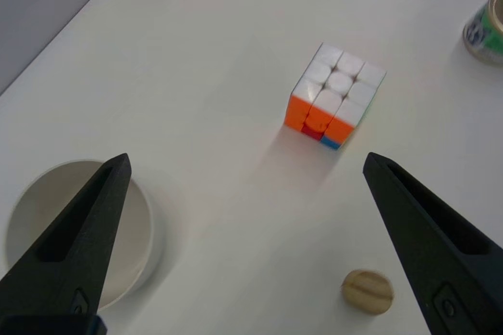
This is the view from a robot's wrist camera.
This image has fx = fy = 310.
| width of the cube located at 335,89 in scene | 5.6 centimetres. |
